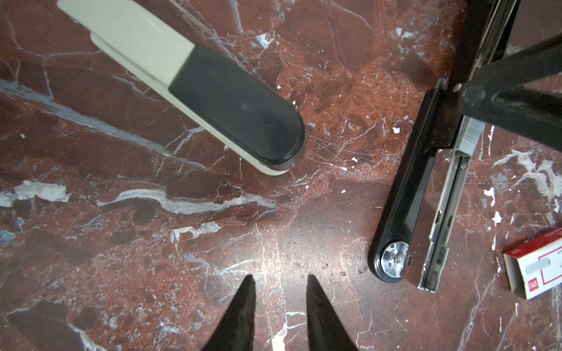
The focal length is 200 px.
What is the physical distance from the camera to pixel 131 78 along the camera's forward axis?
0.450ft

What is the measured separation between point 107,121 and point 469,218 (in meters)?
0.30

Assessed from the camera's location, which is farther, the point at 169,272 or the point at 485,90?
the point at 169,272

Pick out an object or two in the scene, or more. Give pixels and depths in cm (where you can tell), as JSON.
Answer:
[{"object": "beige stapler", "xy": [182, 76], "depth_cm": 8.8}, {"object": "staples", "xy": [538, 267]}]

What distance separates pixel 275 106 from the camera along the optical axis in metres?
0.08

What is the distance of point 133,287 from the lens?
0.481 feet

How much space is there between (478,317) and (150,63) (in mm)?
318

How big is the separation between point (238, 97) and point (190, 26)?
0.10 meters

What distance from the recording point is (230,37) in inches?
5.64

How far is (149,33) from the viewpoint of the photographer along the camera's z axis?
0.09 m

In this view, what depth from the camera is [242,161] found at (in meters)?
0.15

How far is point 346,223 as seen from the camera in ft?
0.54

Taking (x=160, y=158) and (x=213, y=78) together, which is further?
(x=160, y=158)

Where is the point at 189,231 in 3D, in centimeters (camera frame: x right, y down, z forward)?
(-6.8, 4.0, 14.9)

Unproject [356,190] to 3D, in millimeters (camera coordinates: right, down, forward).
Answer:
(63, 12, 163)

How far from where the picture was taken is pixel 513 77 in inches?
3.70

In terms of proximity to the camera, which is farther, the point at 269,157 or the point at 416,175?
the point at 416,175

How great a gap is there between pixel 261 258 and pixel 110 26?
6.25 inches
